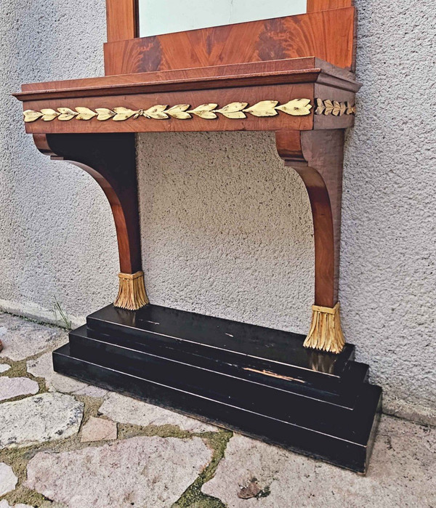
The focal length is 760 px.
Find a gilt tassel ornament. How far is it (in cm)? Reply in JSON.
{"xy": [325, 330], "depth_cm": 196.8}
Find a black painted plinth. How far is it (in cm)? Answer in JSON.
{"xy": [230, 378], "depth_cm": 193.4}
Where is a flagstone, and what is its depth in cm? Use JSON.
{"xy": [148, 414], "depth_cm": 200.6}
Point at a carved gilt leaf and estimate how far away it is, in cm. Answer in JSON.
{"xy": [263, 108], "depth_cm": 161.7}
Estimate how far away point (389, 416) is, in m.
1.981
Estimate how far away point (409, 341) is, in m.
1.934
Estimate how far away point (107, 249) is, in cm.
239.8
